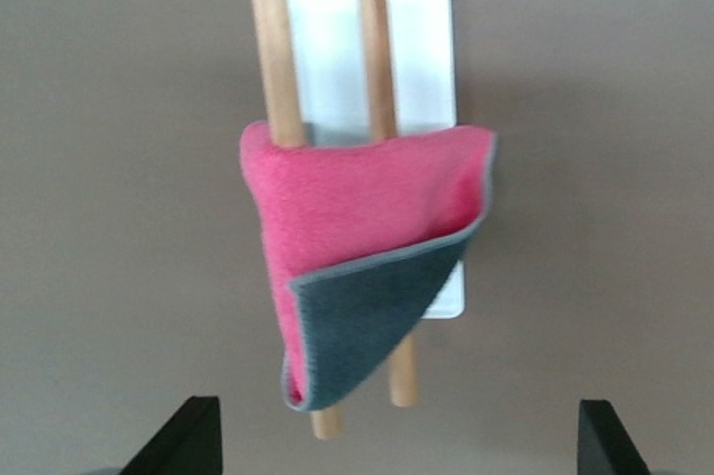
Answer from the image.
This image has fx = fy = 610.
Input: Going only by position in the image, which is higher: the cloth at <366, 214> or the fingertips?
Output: the cloth at <366, 214>
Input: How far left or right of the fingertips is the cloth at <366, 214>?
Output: 2.6 cm left
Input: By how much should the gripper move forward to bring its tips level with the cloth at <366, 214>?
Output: about 13.2 cm
